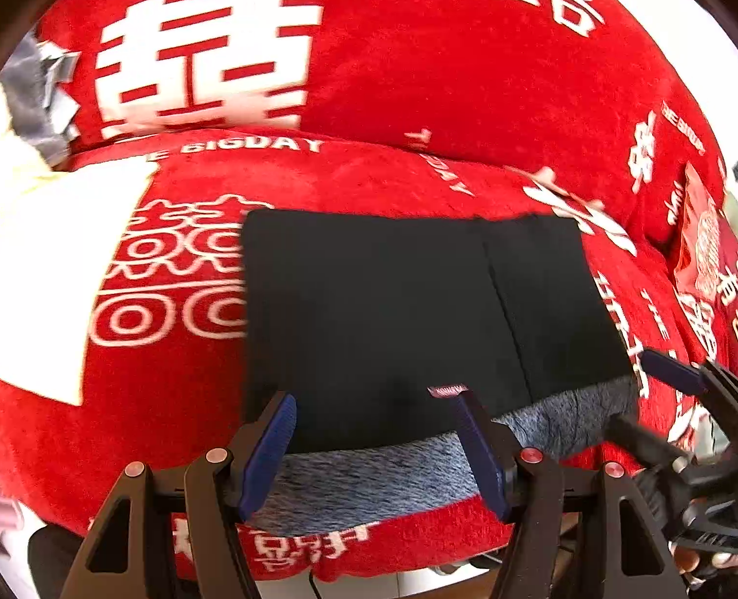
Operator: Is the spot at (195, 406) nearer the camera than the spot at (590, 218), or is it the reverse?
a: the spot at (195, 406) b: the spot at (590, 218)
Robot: a
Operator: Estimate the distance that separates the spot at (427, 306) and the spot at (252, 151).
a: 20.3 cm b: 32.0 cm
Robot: b
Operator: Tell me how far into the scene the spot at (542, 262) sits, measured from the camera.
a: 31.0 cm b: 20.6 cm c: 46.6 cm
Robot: b
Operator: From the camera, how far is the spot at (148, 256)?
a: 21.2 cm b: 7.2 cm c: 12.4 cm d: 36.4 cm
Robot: a
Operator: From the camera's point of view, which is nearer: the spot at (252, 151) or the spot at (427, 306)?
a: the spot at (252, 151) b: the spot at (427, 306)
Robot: b
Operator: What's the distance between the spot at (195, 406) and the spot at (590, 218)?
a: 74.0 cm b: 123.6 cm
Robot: a
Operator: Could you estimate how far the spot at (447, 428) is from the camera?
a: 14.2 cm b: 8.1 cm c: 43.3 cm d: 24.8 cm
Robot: a
